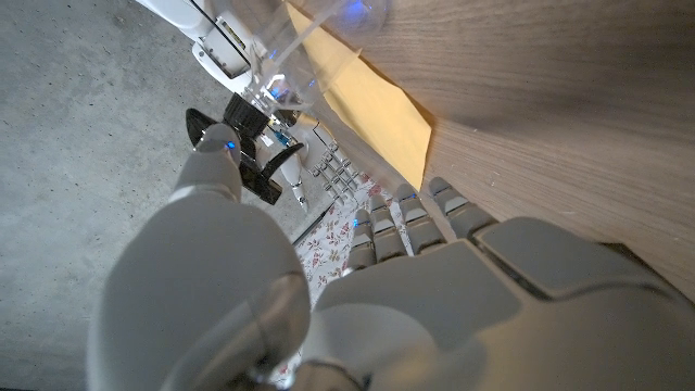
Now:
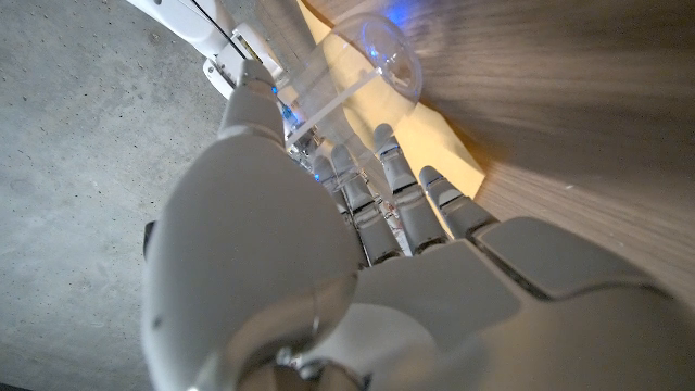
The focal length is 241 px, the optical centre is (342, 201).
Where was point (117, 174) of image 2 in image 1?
[94, 164]
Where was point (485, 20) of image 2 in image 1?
[420, 33]
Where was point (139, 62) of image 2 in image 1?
[105, 47]
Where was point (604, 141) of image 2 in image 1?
[482, 101]
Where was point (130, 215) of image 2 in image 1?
[112, 205]
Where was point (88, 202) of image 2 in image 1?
[65, 195]
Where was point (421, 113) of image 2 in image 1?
[388, 89]
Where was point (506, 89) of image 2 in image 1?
[435, 73]
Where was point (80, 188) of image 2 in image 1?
[55, 182]
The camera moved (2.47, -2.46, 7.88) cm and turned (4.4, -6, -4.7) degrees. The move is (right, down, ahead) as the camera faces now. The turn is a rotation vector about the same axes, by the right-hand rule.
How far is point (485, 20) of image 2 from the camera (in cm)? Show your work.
In image 1: (420, 33)
Lens distortion: small, but non-square pixels can throw off triangulation
Depth by eye ≈ 10.5 cm
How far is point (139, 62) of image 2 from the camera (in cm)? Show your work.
In image 1: (105, 47)
Lens distortion: small, but non-square pixels can throw off triangulation
Depth by eye ≈ 67.1 cm
